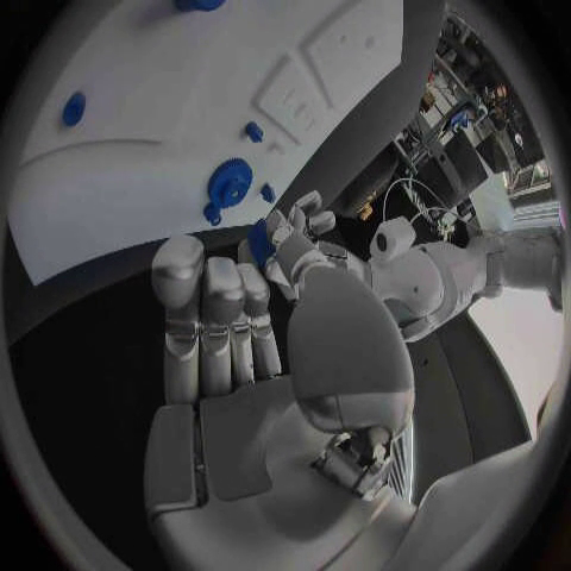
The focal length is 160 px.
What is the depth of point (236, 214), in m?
0.26
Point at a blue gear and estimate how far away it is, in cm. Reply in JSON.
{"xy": [230, 184], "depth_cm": 16.7}
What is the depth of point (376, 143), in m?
0.36
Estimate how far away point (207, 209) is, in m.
0.19
